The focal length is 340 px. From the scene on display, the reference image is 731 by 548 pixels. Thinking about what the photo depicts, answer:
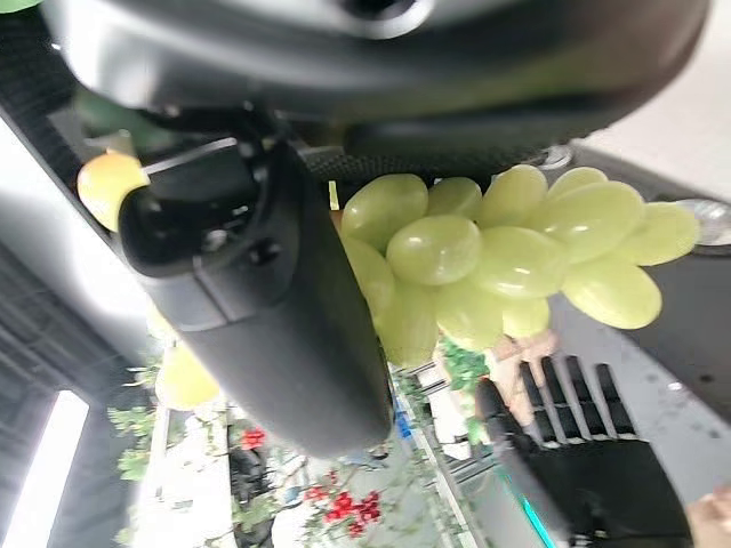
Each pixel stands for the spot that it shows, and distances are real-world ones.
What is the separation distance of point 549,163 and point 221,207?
3.515 feet

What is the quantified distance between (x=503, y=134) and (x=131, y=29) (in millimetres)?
58

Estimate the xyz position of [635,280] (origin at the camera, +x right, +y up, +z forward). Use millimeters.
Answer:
(89, 0, 113)

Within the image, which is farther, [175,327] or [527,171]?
[527,171]

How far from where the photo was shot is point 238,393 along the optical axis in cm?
7.5

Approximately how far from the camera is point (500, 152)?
87mm

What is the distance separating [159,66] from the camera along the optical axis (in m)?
0.046

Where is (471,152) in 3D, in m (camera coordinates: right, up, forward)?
(0.027, 0.032, 0.086)

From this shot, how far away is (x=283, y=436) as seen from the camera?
0.087 metres

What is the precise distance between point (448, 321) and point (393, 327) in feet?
0.067

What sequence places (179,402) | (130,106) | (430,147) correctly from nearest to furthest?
(130,106), (430,147), (179,402)

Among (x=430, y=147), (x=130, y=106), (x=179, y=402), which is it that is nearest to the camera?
(x=130, y=106)

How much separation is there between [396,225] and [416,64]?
0.056 meters

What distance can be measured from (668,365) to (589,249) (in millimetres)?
524

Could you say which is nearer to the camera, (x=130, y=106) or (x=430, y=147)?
(x=130, y=106)

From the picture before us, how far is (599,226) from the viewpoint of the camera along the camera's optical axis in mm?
110

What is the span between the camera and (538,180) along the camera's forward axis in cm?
11.4

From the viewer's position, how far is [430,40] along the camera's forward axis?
0.148 ft

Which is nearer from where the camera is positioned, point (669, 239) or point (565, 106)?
point (565, 106)

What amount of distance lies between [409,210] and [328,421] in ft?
0.204

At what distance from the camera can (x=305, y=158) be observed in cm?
8.7

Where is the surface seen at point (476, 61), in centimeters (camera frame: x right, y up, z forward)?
(1.5, 3.0, 4.7)

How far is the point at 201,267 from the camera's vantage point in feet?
0.175
